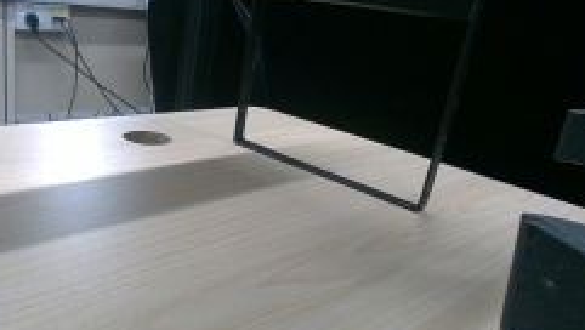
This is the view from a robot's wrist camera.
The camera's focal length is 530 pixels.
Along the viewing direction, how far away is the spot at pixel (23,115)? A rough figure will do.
165 cm
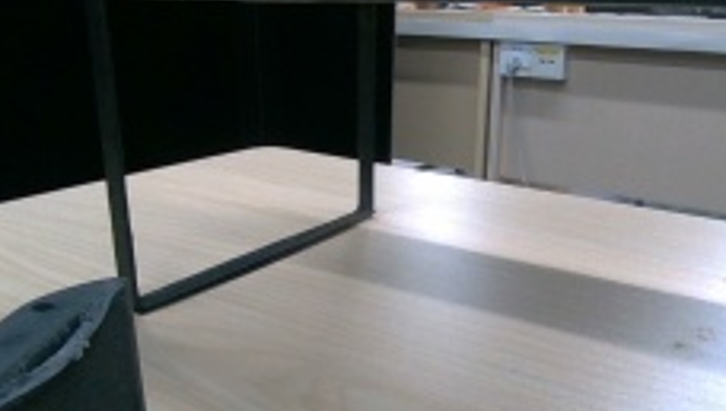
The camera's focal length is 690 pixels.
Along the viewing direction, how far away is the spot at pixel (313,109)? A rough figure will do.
159 cm
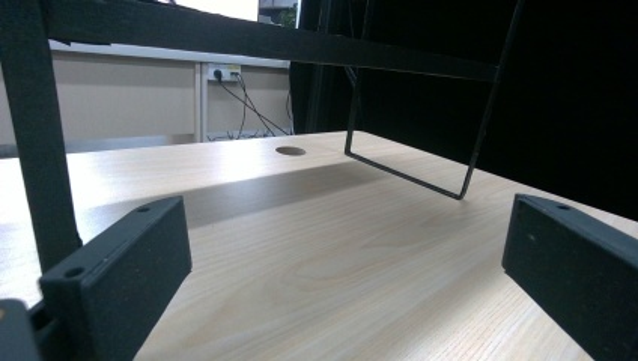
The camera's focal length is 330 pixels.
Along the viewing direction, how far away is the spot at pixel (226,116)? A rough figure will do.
179 cm
